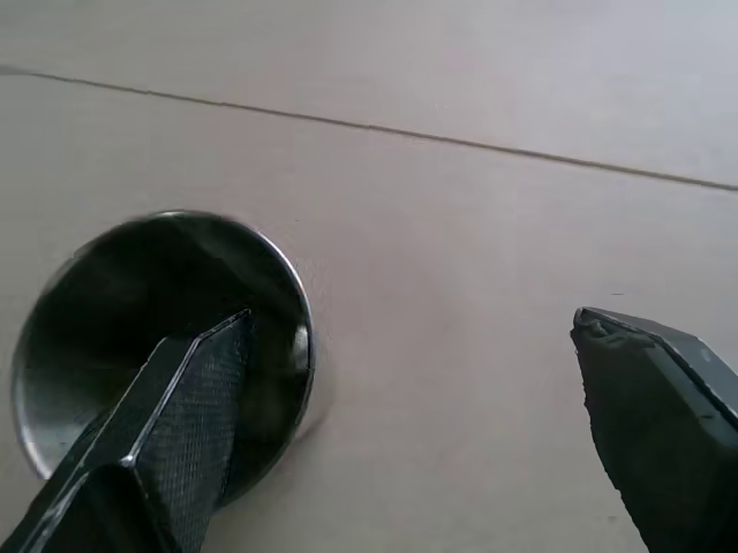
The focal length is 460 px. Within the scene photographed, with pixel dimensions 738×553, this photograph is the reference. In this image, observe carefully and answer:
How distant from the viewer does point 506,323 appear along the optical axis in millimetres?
168

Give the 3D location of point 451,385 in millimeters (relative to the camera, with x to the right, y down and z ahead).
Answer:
(32, 39, 161)

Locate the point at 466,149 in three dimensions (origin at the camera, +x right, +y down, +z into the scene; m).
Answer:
(0.046, -0.056, 0.200)

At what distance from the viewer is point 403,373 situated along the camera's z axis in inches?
6.49

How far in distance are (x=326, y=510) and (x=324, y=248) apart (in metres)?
0.097

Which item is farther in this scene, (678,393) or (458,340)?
(458,340)

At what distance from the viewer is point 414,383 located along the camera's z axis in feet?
0.535

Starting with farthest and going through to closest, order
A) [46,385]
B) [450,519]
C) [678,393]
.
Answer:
[450,519] → [46,385] → [678,393]

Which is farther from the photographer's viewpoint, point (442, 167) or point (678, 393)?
point (442, 167)

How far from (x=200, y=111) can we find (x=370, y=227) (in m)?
0.107

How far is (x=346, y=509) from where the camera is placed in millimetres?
149

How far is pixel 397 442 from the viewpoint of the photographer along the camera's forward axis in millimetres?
156

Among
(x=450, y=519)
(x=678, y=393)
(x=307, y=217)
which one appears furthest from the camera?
(x=307, y=217)

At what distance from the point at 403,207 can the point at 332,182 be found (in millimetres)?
33

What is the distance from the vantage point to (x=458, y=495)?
0.481ft

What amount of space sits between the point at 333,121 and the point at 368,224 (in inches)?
2.26

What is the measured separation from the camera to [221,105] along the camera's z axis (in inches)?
8.72

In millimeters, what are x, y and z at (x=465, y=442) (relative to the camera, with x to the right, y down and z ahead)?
(35, 57, 153)

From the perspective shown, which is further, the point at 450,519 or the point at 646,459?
the point at 450,519

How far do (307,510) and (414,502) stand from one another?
0.036 m

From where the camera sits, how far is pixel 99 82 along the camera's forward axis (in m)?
0.230

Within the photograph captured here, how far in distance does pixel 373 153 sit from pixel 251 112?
0.210ft

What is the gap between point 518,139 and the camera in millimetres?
199
